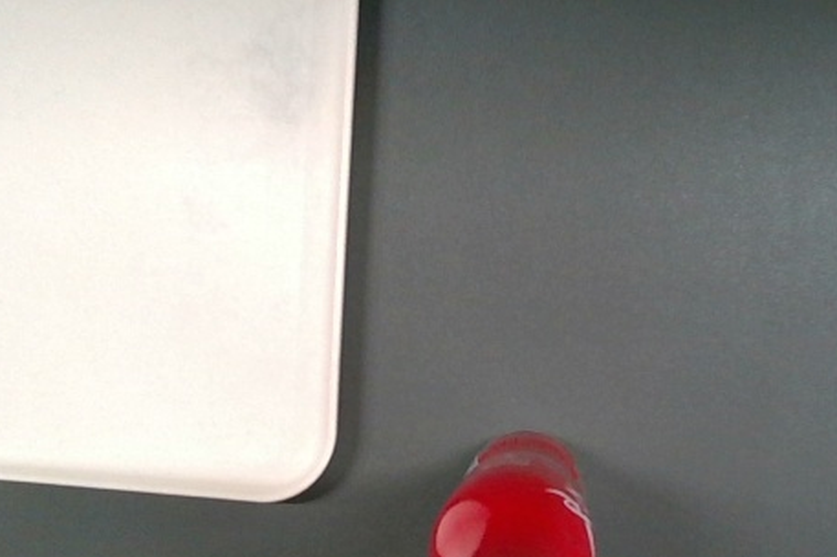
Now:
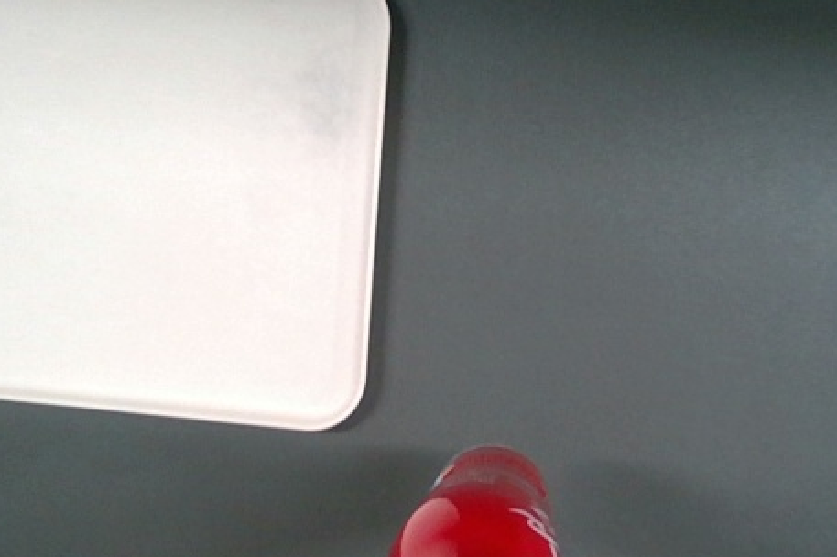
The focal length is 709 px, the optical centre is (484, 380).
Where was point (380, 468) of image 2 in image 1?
[360, 548]
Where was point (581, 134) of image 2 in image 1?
[608, 107]
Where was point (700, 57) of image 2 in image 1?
[759, 3]
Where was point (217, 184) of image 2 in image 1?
[146, 189]
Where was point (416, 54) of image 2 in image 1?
[394, 15]
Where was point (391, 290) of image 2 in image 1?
[368, 316]
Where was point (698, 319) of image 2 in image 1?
[772, 341]
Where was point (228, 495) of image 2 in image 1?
out of view
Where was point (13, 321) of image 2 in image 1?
out of view
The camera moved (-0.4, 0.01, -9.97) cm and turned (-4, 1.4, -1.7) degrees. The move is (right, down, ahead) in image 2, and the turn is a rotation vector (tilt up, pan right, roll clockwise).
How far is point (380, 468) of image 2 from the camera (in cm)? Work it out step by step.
In image 1: (360, 548)
Lens distortion: small
Without the rotation = (360, 548) rotated by (4, -1.4, 1.7) degrees = (340, 493)
Shift in x = 340 - 380 = -40 px
Pixels from centre = 340 - 484 = -144 px
Depth = (focal length * move right - pixels from centre * move ahead) / shift = (709 * (-0.4) - (-144) * (-9.97)) / (-40) = (-283.6 - 1435.68) / (-40) = -1719.28 / (-40) = 43.0 cm
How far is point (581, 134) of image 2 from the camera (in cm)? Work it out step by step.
In image 1: (608, 107)
Lens distortion: small
Without the rotation = (608, 107) rotated by (4, -1.4, 1.7) degrees = (603, 53)
Shift in y = 53 - 134 = -81 px
Pixels from centre = 53 - 380 = -327 px
Depth = (focal length * move down - pixels from centre * move ahead) / shift = (709 * 0.01 - (-327) * (-9.97)) / (-81) = (7.09 - 3260.19) / (-81) = -3253.1 / (-81) = 40.2 cm
